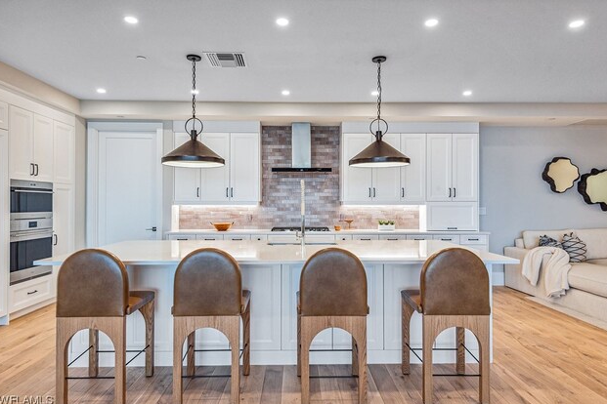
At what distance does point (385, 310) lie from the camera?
8.78 feet

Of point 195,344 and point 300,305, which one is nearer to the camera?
point 300,305

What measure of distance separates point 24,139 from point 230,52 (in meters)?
2.54

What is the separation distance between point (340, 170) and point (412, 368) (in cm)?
313

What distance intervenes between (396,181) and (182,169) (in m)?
3.08

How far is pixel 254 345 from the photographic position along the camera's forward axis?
265cm

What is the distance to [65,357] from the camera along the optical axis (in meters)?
2.04

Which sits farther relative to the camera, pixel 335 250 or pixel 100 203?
pixel 100 203

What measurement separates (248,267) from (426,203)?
332cm

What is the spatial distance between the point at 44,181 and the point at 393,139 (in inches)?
176

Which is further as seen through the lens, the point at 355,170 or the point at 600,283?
the point at 355,170

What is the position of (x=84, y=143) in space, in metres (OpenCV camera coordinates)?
(-3.04, -0.81, 4.85)

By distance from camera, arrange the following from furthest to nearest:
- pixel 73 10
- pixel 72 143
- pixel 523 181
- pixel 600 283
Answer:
pixel 523 181 → pixel 72 143 → pixel 600 283 → pixel 73 10

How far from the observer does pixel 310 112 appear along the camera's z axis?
4.77 metres

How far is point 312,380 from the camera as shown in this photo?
95.5 inches

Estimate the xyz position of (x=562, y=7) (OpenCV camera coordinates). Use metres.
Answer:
(1.77, -1.33, 2.41)

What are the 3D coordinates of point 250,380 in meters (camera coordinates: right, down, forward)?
(-0.36, 1.23, 2.42)

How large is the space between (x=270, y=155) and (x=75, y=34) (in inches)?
118

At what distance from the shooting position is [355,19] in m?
2.54

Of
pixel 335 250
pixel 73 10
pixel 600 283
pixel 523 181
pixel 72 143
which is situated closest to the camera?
pixel 335 250

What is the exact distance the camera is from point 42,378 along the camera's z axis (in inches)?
95.9

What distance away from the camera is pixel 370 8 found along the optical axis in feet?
7.89

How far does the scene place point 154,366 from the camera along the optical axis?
2.60 m
